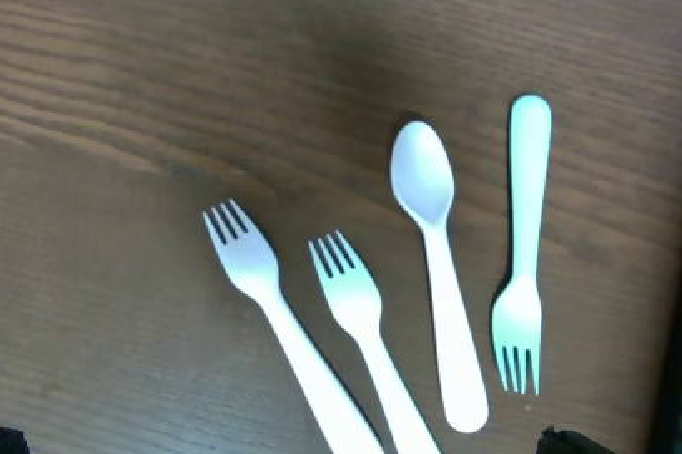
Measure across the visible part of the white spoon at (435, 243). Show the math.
Real size ≈ 16.2 cm
Edges: (409, 124), (477, 429)
Apparent size = √((477 − 409)² + (429 − 124)²) = 312 px
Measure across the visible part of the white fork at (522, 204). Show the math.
Real size ≈ 16.0 cm
Edges: (514, 391), (528, 95)
Apparent size = √((528 − 514)² + (391 − 95)²) = 296 px
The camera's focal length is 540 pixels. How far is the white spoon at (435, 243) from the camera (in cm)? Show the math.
Distance = focal length × real size / apparent size = 540 × 16.2 / 312 = 28.0 cm
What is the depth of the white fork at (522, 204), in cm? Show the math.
Distance = focal length × real size / apparent size = 540 × 16.0 / 296 = 29.2 cm
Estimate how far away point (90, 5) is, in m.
0.304
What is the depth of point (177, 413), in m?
0.272
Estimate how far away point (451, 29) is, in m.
0.306
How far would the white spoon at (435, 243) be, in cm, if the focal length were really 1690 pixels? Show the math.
Distance = focal length × real size / apparent size = 1690 × 16.2 / 312 = 87.8 cm
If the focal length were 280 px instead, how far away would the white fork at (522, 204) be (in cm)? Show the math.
Distance = focal length × real size / apparent size = 280 × 16.0 / 296 = 15.1 cm
